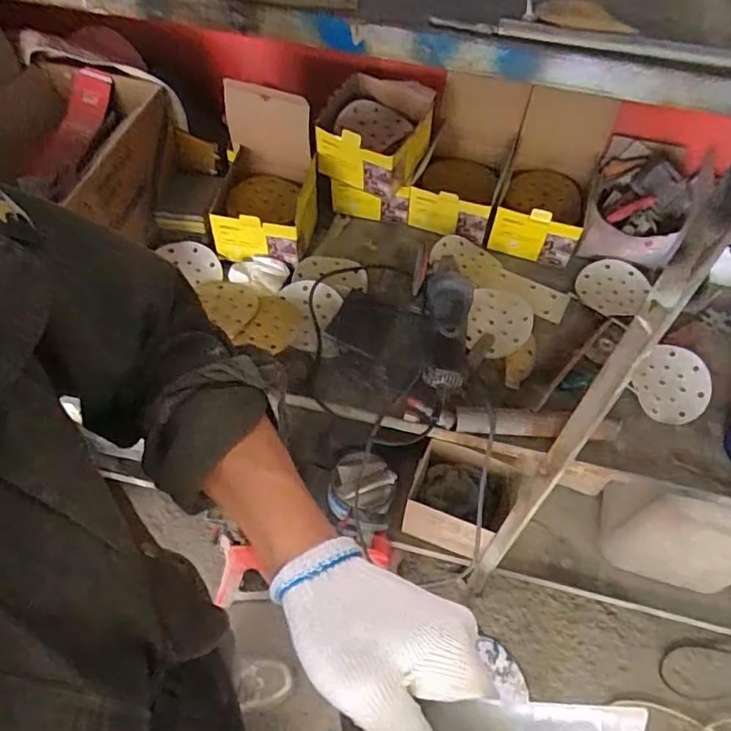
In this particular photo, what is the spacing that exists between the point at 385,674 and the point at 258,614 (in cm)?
114.3

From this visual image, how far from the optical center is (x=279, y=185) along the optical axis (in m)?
1.066

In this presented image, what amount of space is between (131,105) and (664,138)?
0.966m

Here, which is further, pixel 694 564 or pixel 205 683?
pixel 694 564

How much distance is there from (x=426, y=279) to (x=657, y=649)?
1072mm

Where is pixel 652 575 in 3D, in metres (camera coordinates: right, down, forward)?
(0.629, 0.460, 1.230)

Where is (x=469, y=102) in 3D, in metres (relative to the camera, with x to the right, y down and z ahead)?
(0.187, -0.474, 1.014)

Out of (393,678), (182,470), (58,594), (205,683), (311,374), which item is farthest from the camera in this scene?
(311,374)

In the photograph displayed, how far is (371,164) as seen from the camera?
979mm

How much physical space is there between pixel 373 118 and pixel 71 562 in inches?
36.93

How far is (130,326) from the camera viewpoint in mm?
340

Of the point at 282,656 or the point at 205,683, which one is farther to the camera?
the point at 282,656

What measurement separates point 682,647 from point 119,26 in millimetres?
1784

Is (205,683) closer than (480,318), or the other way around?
(205,683)

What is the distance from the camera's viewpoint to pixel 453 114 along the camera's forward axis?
108.0cm

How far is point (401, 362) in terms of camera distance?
0.932 metres

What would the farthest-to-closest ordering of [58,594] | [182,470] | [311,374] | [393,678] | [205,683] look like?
[311,374] > [205,683] > [182,470] > [58,594] > [393,678]

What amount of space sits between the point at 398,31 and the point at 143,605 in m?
0.428

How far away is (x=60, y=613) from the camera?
282 mm

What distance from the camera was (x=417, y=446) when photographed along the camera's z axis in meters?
1.286

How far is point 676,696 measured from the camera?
1.272 meters

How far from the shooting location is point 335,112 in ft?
3.430

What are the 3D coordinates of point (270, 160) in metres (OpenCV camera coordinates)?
(-0.178, -0.385, 1.054)
